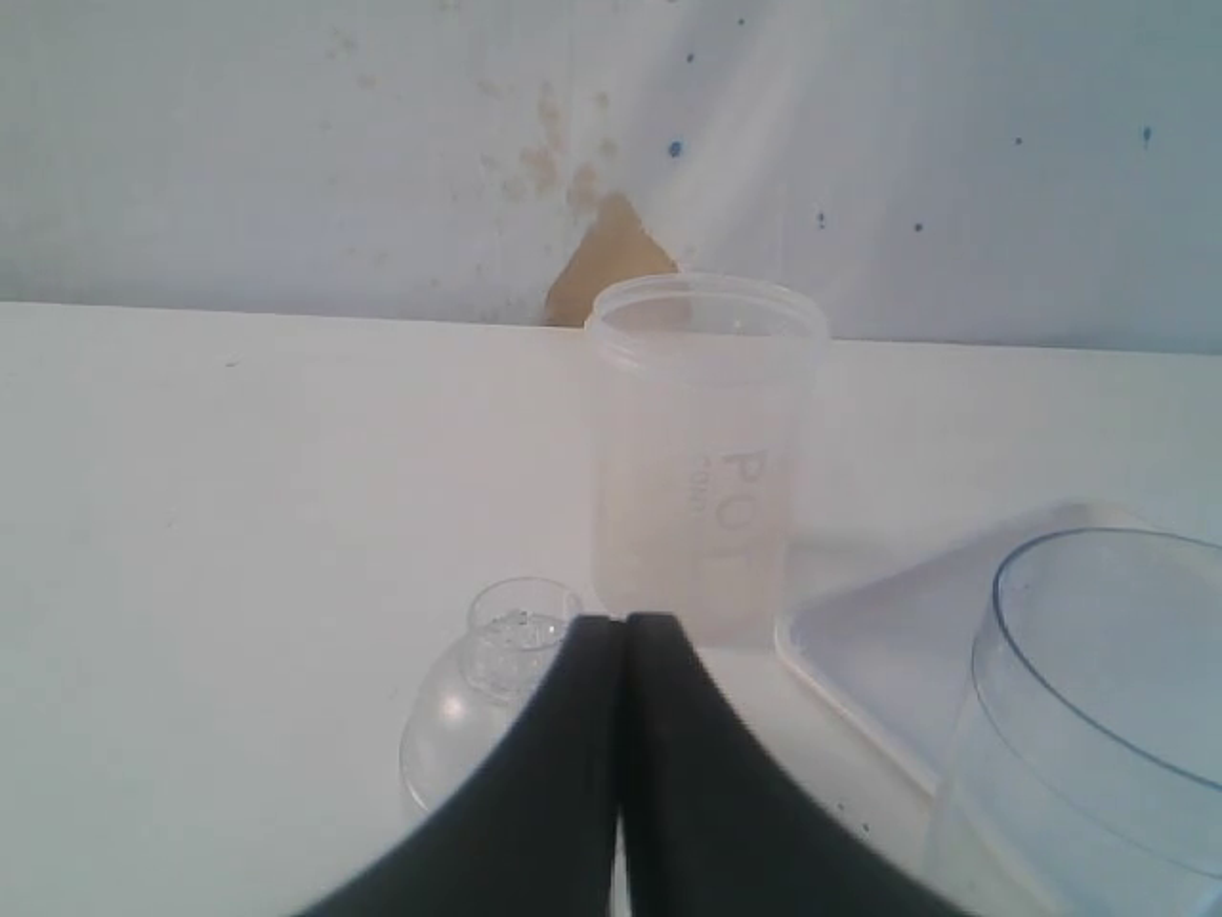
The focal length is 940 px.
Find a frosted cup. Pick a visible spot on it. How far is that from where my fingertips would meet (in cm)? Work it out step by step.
Where the fingertips would meet: at (620, 667), depth ≈ 12.0 cm
Frosted cup: at (707, 358), depth ≈ 35.0 cm
Ahead = object depth − fingertip depth = 35.0 − 12.0 = 23.0 cm
Right of the fingertips ≈ 3.6 cm
Down from the fingertips ≈ -5.4 cm
Straight-line distance = √(ahead² + right² + down²) = √(23.0² + 3.6² + (-5.4)²) = 23.9 cm
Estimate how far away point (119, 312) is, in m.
0.676
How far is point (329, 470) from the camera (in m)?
0.510
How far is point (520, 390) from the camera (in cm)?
60.0
